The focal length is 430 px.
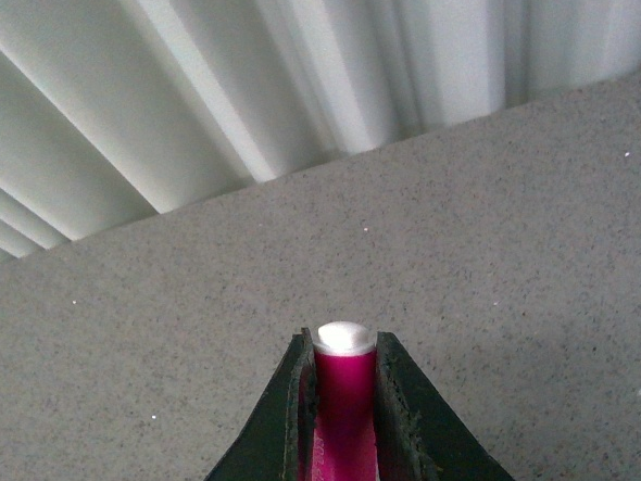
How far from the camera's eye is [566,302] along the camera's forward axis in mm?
300

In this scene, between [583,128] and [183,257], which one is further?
[183,257]

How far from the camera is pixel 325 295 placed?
0.371 metres

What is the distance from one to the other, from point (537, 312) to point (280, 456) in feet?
0.942

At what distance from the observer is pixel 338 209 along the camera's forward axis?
429mm

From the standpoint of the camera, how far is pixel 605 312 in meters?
0.287

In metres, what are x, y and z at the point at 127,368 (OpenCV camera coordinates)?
(-0.181, 0.121, 0.399)

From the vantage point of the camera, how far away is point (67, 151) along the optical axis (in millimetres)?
477

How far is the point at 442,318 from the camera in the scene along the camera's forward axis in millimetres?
323

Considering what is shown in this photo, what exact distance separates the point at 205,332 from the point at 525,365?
263mm

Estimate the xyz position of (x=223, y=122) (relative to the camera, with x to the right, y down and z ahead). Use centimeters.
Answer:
(-10.0, -12.1, 44.4)

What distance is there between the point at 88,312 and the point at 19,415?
11.5cm

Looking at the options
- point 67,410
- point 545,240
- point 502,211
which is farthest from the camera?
point 67,410

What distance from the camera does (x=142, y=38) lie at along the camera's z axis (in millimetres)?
389

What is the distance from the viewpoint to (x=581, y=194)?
1.137 ft

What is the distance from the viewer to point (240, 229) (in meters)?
0.459

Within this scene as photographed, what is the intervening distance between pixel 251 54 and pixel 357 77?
101 millimetres

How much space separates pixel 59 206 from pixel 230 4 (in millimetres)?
316

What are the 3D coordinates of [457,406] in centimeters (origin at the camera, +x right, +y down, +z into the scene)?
(9.0, 10.9, 28.2)

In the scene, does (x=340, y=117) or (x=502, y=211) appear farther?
(x=340, y=117)

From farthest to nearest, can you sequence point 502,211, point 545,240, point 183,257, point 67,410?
1. point 183,257
2. point 67,410
3. point 502,211
4. point 545,240

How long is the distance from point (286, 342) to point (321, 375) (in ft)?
0.896
